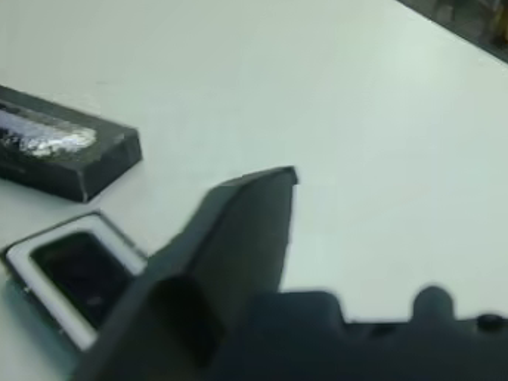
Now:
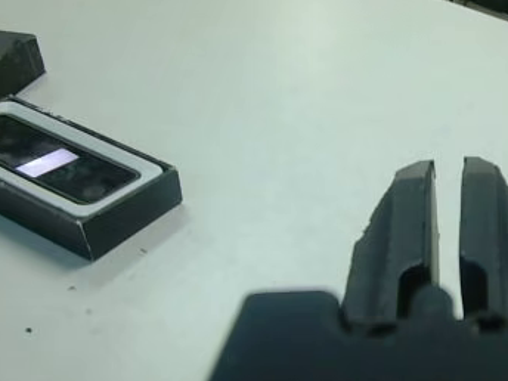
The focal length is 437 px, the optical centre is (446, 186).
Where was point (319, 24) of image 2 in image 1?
[410, 116]
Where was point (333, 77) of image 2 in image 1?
[406, 191]
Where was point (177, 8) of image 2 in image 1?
[284, 84]
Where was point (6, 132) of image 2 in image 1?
[88, 259]
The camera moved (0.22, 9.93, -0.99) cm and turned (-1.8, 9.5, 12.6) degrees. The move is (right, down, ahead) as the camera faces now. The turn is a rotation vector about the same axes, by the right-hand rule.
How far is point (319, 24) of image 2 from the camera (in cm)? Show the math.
Match in image 1: (410, 116)
Lens distortion: small
Without the rotation = (410, 116) rotated by (1.8, -9.5, -12.6) degrees = (319, 118)
Disparity in y = 118 - 24 = 94 px
Pixels from centre = 118 - 186 = -68 px
Depth = (focal length · move down - pixels from centre · move ahead) / disparity = (437 · 9.93 - (-68) · (-0.99)) / 94 = (4339.41 - 67.32) / 94 = 4272.09 / 94 = 45.4 cm
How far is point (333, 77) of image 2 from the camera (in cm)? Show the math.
Match in image 1: (406, 191)
Lens distortion: small
Without the rotation = (406, 191) rotated by (1.8, -9.5, -12.6) degrees = (332, 194)
Disparity in y = 194 - 77 = 117 px
Pixels from centre = 194 - 186 = 8 px
Depth = (focal length · move down - pixels from centre · move ahead) / disparity = (437 · 9.93 - 8 · (-0.99)) / 117 = (4339.41 - (-7.92)) / 117 = 4347.33 / 117 = 37.2 cm
